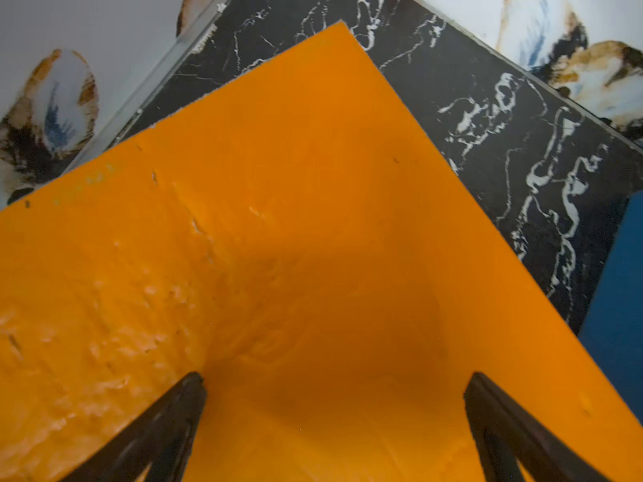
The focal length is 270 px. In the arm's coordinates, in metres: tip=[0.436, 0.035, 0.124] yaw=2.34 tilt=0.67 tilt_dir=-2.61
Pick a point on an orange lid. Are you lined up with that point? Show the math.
Orange lid: at (294, 209)
Going straight down, the gripper lands at: (310, 333)
Gap right in the image: about -0.016 m
Gap up in the image: about 0.063 m
Image right, in the arm's axes = (cos(yaw), sin(yaw)) = (cos(2.34), sin(2.34)) = (-0.696, 0.718)
Image up, in the arm's axes = (-sin(yaw), cos(yaw)) = (-0.718, -0.696)
Move = gap right * image right + gap up * image up = -0.016 * (-0.696, 0.718) + 0.063 * (-0.718, -0.696) = (-0.034, -0.055) m
Target = tip + move = (0.436, 0.035) + (-0.034, -0.055) = (0.402, -0.020) m
Distance to move = sqrt((-0.034)^2 + (-0.055)^2) = 0.065 m
Lined up (within 0.02 m)? 0.065 >= 0.02, so no
